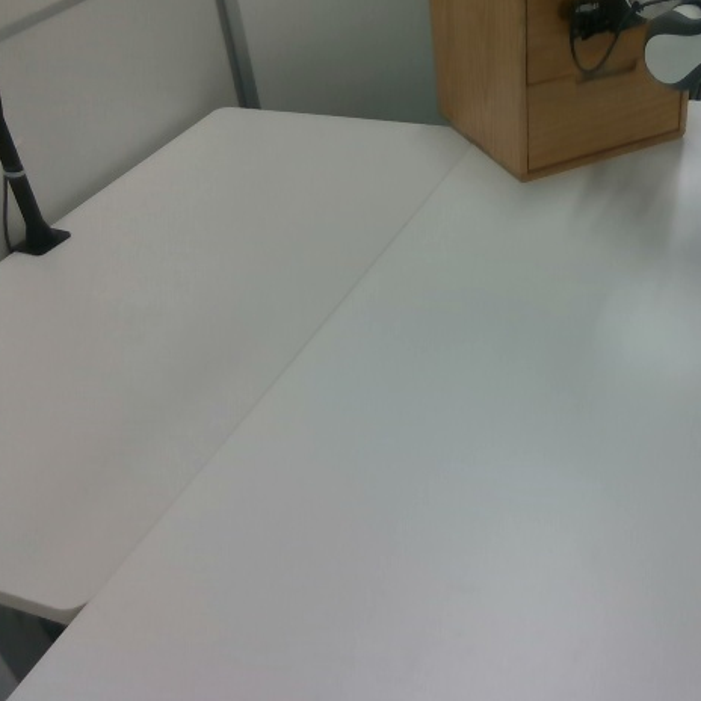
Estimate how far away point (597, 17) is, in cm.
137.3
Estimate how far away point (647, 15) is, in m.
1.296
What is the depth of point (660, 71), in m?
1.199
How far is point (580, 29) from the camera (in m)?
1.424
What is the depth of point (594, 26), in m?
1.396
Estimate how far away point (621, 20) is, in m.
1.336
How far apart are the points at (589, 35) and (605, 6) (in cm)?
12.2
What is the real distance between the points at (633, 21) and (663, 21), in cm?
16.8
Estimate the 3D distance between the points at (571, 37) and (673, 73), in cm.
31.9
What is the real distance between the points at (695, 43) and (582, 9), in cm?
27.2
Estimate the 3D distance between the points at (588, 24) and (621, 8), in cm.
9.8
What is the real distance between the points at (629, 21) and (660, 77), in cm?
17.2
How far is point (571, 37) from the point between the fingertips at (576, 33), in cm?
2.1
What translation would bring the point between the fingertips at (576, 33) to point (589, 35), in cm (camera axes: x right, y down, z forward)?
2.0, 0.7, -1.3
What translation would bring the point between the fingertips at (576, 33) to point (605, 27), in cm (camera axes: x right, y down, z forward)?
3.8, 0.8, -5.2
